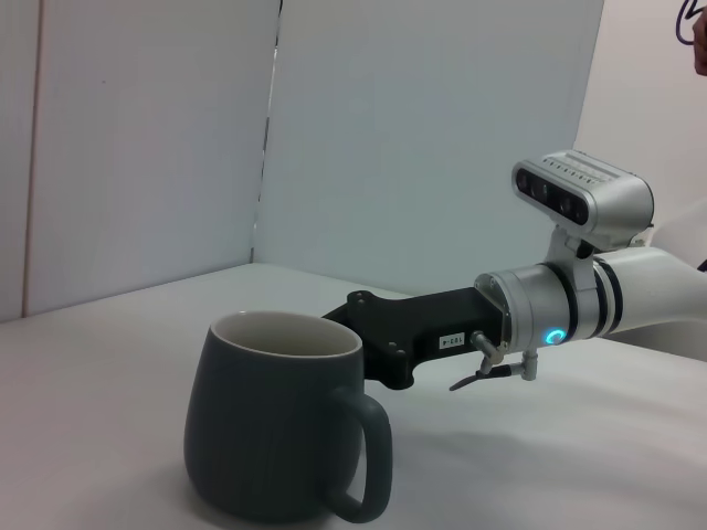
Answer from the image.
Q: The point at (194, 476) and the point at (147, 245): which of them is farther from the lens? Answer in a sentence.
A: Between the point at (194, 476) and the point at (147, 245), the greater distance from the camera belongs to the point at (147, 245).
Q: Estimate depth: the point at (202, 134). Use centimetres. Answer in a sentence.
A: The point at (202, 134) is at a depth of 79.1 centimeters.
Q: Would you say the point at (616, 138) sits under 500 centimeters away from the camera?
A: Yes
Q: How much farther from the camera is the point at (695, 138) than the point at (411, 246)? Use centimetres. Answer in a sentence.
A: The depth gap between the point at (411, 246) and the farther point at (695, 138) is 120.3 centimeters.
Q: What's the depth to the point at (516, 219)? Use centimetres. Answer in a sentence.
A: Seen from the camera, the point at (516, 219) lies at a depth of 87.6 centimeters.
Q: Distance between the point at (411, 246) and the point at (616, 138) please
Use centimetres. Answer in a sentence.
A: The distance from the point at (411, 246) to the point at (616, 138) is 154.0 centimeters.
